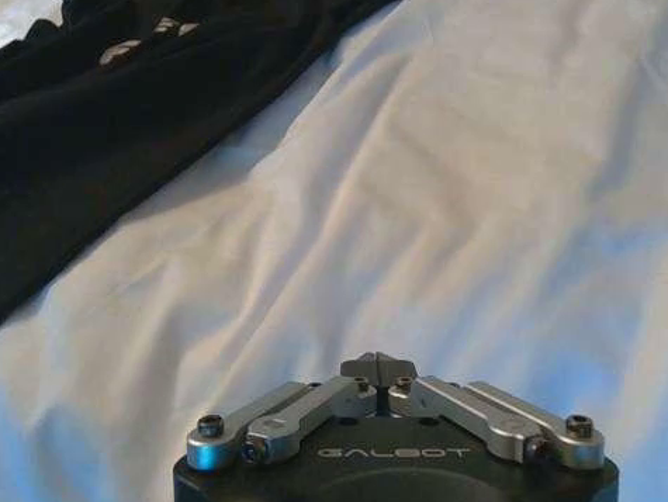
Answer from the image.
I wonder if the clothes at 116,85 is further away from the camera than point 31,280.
Yes
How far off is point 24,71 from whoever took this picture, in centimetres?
49.8 centimetres
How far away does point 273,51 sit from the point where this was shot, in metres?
0.432 metres
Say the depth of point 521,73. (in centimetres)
36.9 centimetres
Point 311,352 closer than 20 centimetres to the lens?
No
